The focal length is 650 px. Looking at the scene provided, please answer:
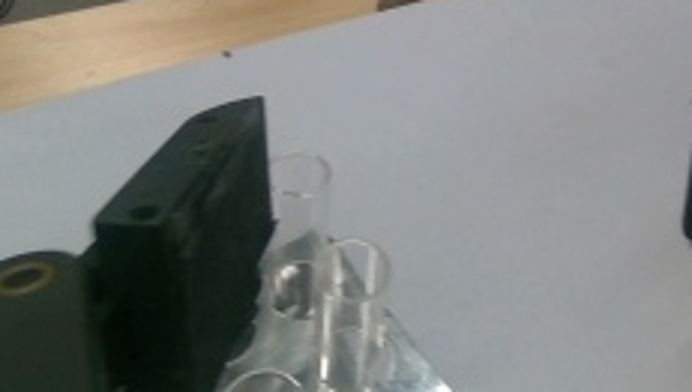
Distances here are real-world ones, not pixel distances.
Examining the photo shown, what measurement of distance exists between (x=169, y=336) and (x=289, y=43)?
317mm

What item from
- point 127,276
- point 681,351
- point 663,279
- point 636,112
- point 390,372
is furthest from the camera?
point 636,112

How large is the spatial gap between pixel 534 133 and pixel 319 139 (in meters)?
0.116

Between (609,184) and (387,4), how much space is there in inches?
8.35

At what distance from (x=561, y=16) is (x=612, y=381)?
10.73 inches

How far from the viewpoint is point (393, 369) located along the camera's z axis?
160 millimetres

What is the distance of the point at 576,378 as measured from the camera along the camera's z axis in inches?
9.61

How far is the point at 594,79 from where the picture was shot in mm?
382

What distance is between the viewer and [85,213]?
276mm

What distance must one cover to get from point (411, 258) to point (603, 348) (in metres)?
0.084

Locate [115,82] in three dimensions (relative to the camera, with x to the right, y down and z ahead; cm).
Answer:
(-11.5, -5.8, 33.4)

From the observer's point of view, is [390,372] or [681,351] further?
[681,351]

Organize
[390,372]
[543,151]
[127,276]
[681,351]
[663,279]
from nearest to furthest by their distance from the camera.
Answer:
[127,276], [390,372], [681,351], [663,279], [543,151]

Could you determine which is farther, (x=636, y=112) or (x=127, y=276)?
(x=636, y=112)

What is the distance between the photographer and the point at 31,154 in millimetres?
297

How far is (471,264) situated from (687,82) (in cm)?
22.2

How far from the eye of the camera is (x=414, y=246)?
0.280 metres

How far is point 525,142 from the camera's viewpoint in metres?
0.335

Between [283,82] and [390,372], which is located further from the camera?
[283,82]

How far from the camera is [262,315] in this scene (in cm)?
16.6

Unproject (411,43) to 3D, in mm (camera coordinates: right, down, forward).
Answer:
(40, -93, 386)

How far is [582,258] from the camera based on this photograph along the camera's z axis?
0.284m

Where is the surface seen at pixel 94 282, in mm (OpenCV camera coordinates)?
(-26, 9, 72)
